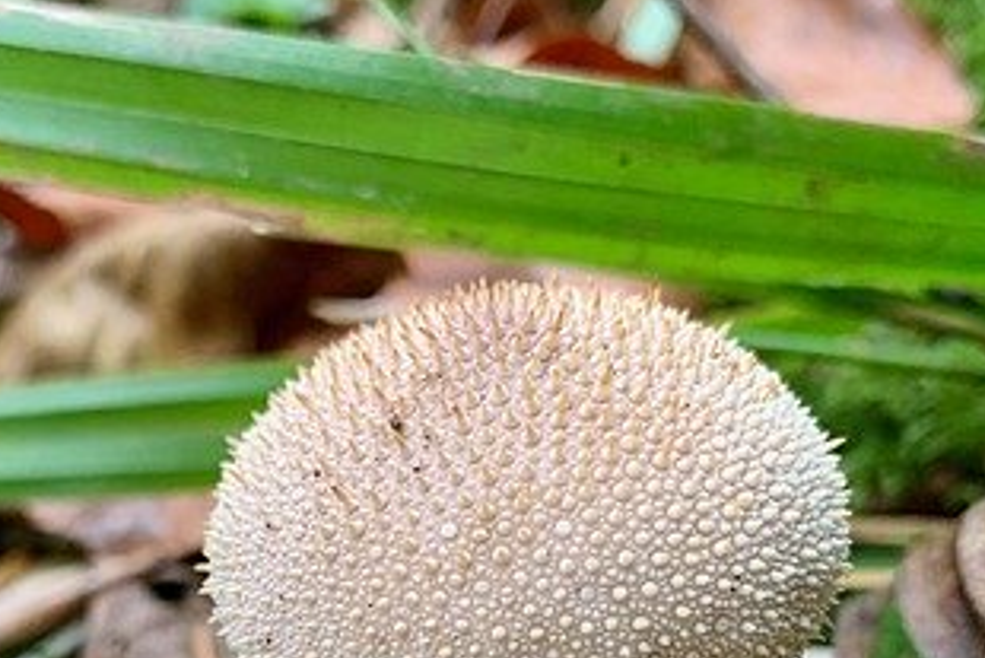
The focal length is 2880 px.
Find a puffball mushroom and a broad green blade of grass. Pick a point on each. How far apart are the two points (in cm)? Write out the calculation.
Puffball mushroom: at (532, 564), depth ≈ 16.3 cm
Broad green blade of grass: at (23, 437), depth ≈ 23.8 cm
Gap in the image plane ≈ 4.1 cm
Depth gap = 23.8 - 16.3 = 7.5 cm
Total distance = sqrt(gap in the image plane^2 + depth gap^2) = sqrt(4.1^2 + 7.5^2) = 8.5 cm
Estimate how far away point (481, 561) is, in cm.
16.3
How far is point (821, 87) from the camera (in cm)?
28.2
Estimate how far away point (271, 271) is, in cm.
25.7
